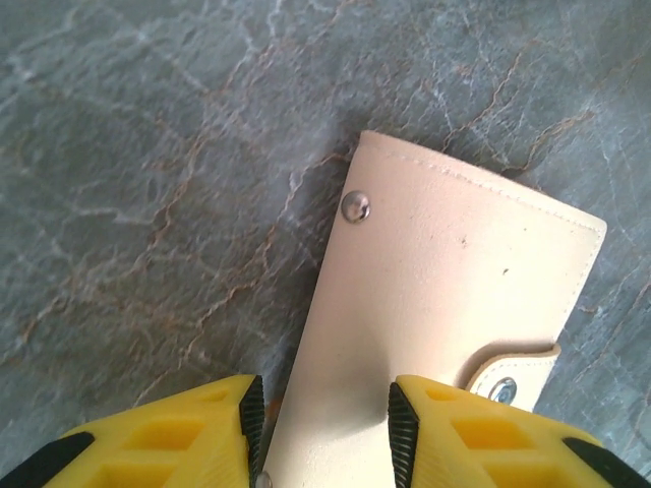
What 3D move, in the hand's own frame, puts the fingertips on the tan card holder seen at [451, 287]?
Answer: In the end effector's own frame, reaching the tan card holder seen at [451, 287] takes a move of 2.8 cm to the right, 2.4 cm up and 0.8 cm forward.
